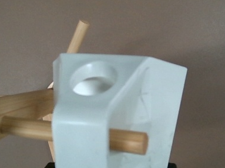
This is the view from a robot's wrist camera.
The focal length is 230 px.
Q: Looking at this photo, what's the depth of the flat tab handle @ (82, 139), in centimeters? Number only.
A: 10
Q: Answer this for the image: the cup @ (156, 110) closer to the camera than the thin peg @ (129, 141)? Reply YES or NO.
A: NO
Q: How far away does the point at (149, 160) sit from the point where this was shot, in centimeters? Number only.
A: 14
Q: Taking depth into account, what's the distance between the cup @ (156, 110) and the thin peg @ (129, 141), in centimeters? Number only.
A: 4
